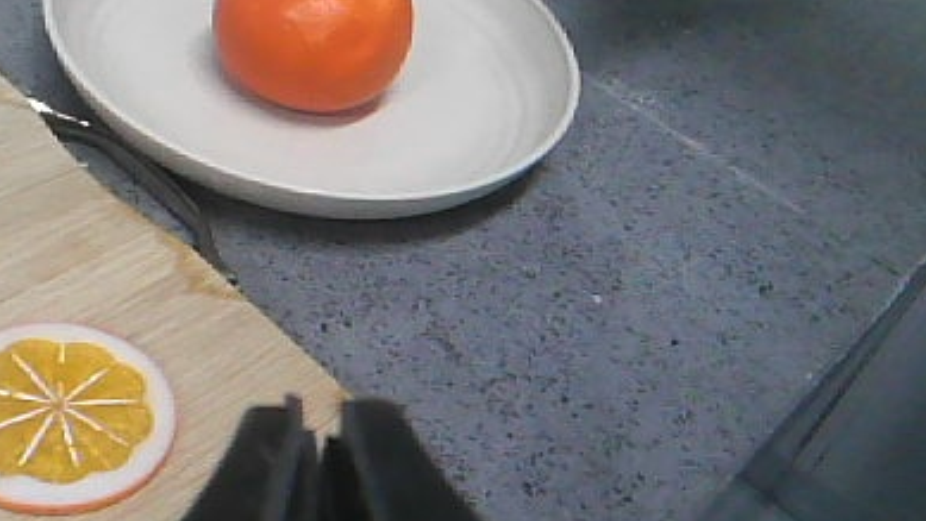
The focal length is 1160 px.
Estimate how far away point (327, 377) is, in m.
0.32
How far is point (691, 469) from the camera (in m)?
0.34
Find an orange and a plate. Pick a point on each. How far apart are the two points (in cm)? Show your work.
Orange: pixel (313, 1), depth ≈ 39.4 cm
Plate: pixel (484, 96), depth ≈ 45.9 cm
Offset in the image plane ≈ 7.2 cm
Depth offset = 45.9 − 39.4 = 6.5 cm
Distance = √(offset in the image plane² + depth offset²) = √(7.2² + 6.5²) = 9.7 cm
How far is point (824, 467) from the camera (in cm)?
133.8
